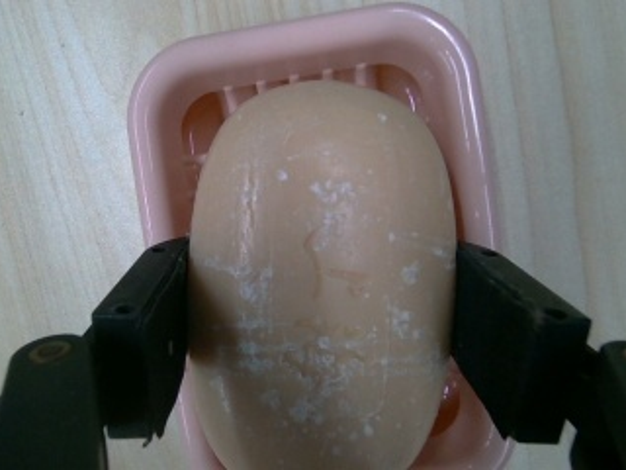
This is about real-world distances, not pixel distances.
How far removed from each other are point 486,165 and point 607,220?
6.2cm

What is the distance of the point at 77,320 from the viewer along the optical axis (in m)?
0.14

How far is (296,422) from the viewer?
2.93 inches

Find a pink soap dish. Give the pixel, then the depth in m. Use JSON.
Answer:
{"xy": [145, 155], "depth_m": 0.100}

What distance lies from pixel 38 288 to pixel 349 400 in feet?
0.38

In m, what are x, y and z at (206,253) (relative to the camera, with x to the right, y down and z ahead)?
(-0.020, 0.003, 0.077)

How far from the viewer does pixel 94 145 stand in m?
0.13

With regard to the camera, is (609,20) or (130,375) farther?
(609,20)

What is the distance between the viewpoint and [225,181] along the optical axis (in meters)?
0.08

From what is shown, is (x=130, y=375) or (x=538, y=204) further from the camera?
(x=538, y=204)

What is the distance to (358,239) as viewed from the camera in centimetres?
7.4

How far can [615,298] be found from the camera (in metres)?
0.14

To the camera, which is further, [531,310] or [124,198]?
[124,198]

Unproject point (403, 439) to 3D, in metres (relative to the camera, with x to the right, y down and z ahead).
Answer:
(0.016, 0.037, 0.078)

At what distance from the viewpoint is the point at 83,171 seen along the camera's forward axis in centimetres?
13.2

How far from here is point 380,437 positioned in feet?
0.25

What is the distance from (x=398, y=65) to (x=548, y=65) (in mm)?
59

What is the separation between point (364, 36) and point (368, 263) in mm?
58
